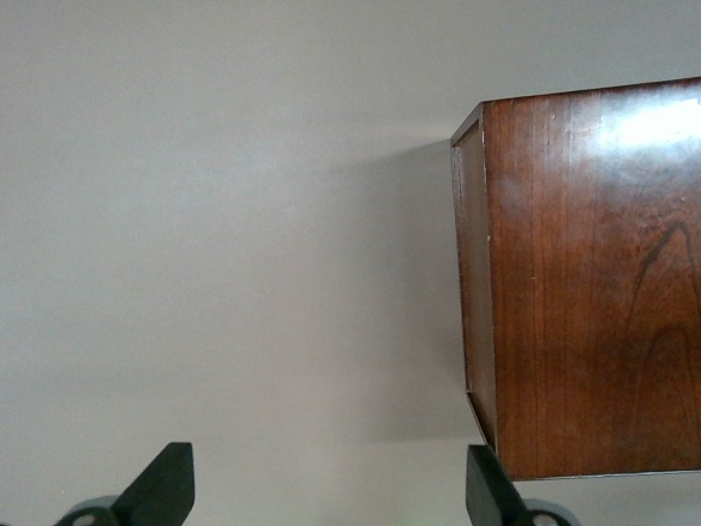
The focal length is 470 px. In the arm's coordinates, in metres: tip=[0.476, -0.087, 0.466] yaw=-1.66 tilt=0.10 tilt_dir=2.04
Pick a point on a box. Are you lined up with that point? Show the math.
Box: pixel (607, 275)
Spot straight below the gripper: (379, 291)
Gap right in the image ~ 0.204 m
Gap up in the image ~ 0.040 m
Image right, in the arm's axes = (cos(yaw), sin(yaw)) = (cos(-1.66), sin(-1.66)) = (-0.089, -0.996)
Image up, in the arm's axes = (-sin(yaw), cos(yaw)) = (0.996, -0.089)
Move = gap right * image right + gap up * image up = 0.204 * (-0.089, -0.996) + 0.040 * (0.996, -0.089) = (0.022, -0.207) m
Target = tip + move = (0.476, -0.087) + (0.022, -0.207) = (0.498, -0.294) m
Distance to move = sqrt(0.022**2 + (-0.207)**2) = 0.208 m
Lined up (within 0.02 m)? 0.208 >= 0.02, so no
